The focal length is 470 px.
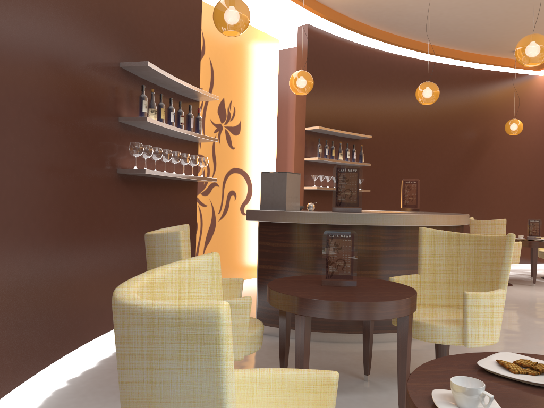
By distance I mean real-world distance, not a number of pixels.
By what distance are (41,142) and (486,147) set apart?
27.1ft

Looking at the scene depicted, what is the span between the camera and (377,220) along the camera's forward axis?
12.8 ft

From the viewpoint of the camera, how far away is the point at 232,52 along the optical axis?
671 centimetres

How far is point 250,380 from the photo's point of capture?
4.45 ft

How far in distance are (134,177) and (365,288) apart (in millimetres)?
2308

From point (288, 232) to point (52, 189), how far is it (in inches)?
74.3

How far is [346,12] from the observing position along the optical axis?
6950 mm

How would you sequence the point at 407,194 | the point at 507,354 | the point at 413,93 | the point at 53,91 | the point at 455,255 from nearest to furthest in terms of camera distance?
1. the point at 507,354
2. the point at 53,91
3. the point at 455,255
4. the point at 407,194
5. the point at 413,93

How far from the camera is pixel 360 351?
3.75m

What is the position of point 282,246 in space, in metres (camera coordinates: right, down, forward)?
(0.09, 0.37, 4.06)

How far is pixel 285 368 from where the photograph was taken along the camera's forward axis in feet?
4.61

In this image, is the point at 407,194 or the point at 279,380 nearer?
the point at 279,380

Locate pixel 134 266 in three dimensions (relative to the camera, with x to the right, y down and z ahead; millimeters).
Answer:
(-1209, 552, 4131)

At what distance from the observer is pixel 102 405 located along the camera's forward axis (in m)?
2.66

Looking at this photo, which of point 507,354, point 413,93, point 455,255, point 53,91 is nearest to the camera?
point 507,354

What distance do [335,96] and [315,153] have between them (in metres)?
1.03

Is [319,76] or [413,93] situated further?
[413,93]

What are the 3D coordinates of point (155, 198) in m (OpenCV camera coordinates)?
(-1.10, -0.05, 4.44)

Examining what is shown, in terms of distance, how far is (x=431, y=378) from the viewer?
1.34m

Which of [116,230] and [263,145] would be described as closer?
[116,230]

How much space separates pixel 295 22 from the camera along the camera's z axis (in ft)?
23.2

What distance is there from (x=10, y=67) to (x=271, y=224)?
230 cm

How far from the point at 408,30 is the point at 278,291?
6367 mm
